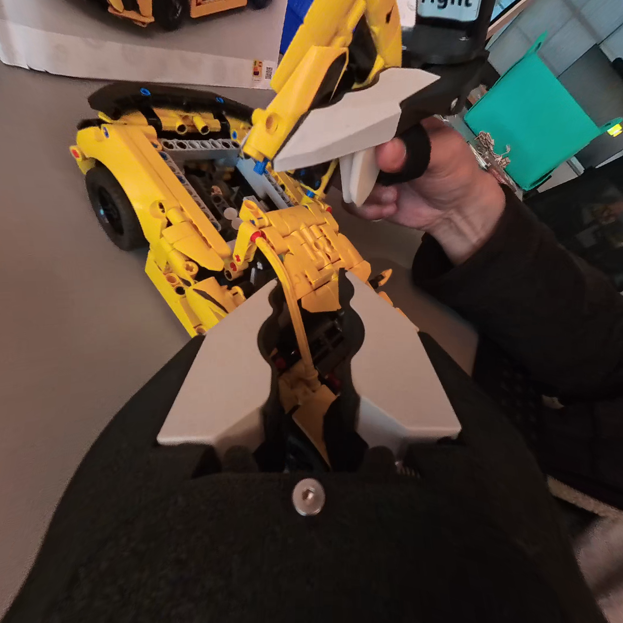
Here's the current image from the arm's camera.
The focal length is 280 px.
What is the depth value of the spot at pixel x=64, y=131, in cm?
about 18.0 centimeters
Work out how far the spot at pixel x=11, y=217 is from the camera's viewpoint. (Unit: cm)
about 14.4 centimeters
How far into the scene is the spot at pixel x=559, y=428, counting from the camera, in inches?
about 11.9 inches
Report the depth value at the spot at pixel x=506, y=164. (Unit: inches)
about 40.0 inches
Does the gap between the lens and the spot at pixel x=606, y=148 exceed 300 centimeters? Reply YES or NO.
YES
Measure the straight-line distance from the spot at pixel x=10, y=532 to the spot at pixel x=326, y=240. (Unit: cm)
about 17.6 centimeters
